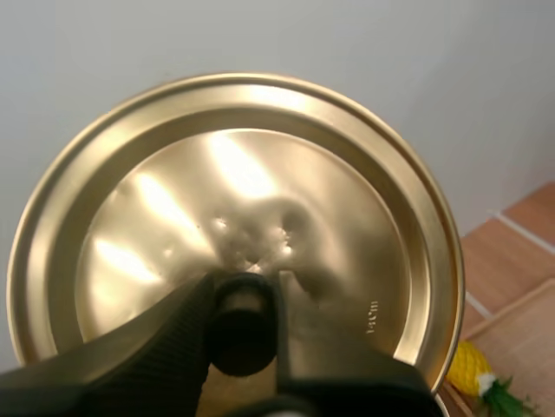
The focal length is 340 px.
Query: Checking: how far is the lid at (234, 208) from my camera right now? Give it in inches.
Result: 5.4 in.
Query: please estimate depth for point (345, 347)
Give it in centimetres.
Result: 6.8 cm.
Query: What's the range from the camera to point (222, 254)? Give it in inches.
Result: 5.4 in.
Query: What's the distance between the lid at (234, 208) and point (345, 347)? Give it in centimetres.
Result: 8.2 cm.
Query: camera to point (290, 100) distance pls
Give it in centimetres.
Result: 13.0 cm.
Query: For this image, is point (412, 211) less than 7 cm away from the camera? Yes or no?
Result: No.
